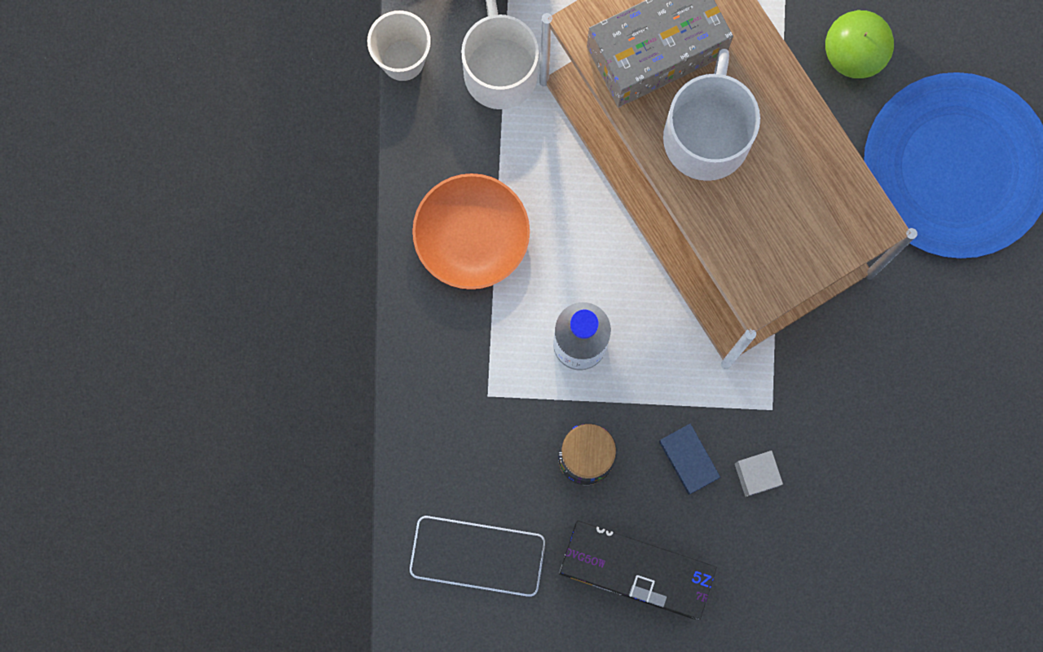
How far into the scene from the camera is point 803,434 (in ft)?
7.554

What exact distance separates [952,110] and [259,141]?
1.124 metres

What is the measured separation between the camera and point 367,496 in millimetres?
2952

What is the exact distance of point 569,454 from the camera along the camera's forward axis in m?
2.201

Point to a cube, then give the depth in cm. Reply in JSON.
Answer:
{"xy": [759, 473], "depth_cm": 225.6}

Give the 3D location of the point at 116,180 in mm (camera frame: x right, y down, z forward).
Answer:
(-606, -218, 3019)

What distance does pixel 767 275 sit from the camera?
2.071m

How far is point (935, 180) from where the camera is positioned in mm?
2341

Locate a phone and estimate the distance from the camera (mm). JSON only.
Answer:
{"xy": [477, 556], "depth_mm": 2274}

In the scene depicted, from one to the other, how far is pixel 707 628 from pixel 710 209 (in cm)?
49.9

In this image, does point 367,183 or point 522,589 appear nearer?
point 522,589

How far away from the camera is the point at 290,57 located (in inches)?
119.93

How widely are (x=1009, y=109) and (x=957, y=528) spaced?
490mm

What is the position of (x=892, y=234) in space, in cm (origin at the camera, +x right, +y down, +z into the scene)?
(38.3, -9.5, 207.7)

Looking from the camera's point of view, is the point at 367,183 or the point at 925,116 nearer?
the point at 925,116

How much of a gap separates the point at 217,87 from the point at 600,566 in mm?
1183

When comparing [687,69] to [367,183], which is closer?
[687,69]

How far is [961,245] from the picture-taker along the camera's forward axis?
2.319 meters

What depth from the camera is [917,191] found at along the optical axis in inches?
92.08
